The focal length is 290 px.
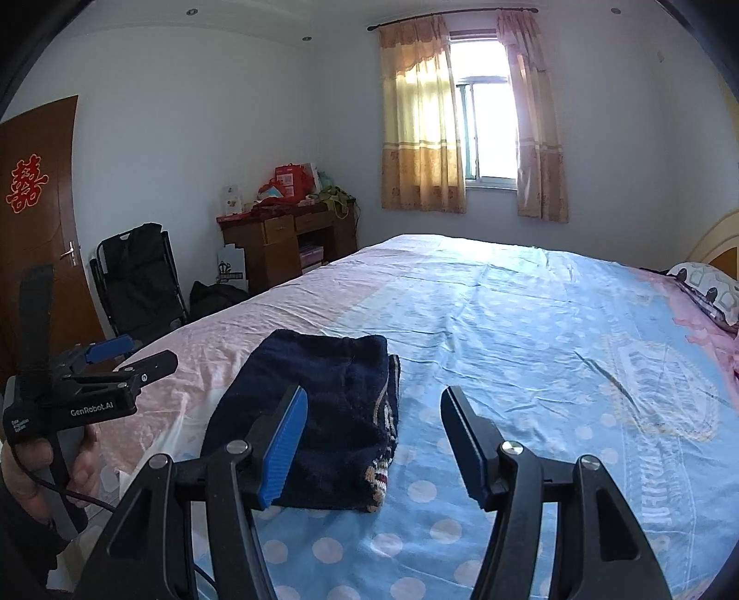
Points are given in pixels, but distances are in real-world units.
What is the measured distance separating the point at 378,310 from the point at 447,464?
1.434ft

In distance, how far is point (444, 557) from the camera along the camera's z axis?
0.186m

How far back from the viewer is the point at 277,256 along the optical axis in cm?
189.2

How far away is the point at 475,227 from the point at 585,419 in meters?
2.082

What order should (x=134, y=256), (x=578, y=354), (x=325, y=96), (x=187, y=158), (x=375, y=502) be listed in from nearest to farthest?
(x=375, y=502)
(x=578, y=354)
(x=134, y=256)
(x=187, y=158)
(x=325, y=96)

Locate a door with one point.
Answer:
(33, 231)

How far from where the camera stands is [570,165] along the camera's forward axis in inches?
60.23

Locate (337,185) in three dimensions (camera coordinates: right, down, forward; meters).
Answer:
(-0.324, -1.302, 2.554)

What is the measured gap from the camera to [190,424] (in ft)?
1.124

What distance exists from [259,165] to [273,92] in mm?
813

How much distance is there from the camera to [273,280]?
1.914 m

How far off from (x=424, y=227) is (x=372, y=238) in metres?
0.520

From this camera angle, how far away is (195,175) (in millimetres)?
1612

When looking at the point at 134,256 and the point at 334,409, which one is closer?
the point at 334,409

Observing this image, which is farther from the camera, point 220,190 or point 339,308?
point 220,190

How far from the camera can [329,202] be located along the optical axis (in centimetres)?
223.7

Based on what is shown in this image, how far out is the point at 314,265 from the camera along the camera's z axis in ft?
7.605

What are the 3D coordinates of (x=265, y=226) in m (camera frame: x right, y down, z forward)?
(-0.705, -0.619, 1.738)
